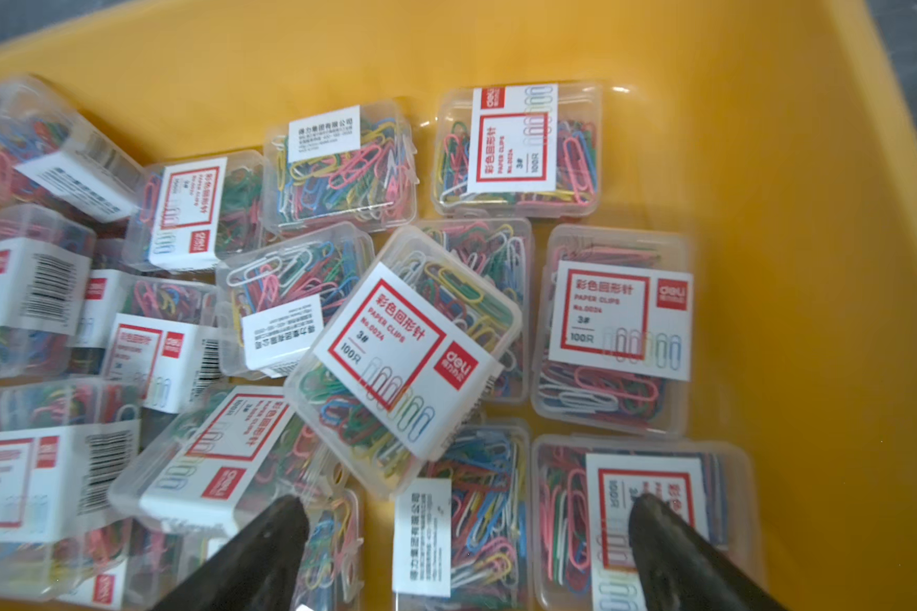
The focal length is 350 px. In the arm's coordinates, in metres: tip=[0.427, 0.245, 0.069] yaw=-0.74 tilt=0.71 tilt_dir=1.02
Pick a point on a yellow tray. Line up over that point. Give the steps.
Yellow tray: at (761, 149)
Where the gripper would land: (484, 484)
Offset right in the image ≈ 0.090 m
Offset up in the image ≈ 0.100 m
Image right, in the arm's axes = (cos(yaw), sin(yaw)) = (cos(-0.74), sin(-0.74)) = (0.738, -0.674)
Image up, in the arm's axes = (-sin(yaw), cos(yaw)) = (0.674, 0.738)
Move = offset right × image right + offset up × image up = 0.090 × (0.738, -0.674) + 0.100 × (0.674, 0.738) = (0.134, 0.013) m
New position = tip + move = (0.427, 0.245) + (0.134, 0.013) = (0.561, 0.258) m
Length of the move = √(0.134² + 0.013²) = 0.135 m
Already lined up (within 0.02 m)? 0.135 ≥ 0.02, so no
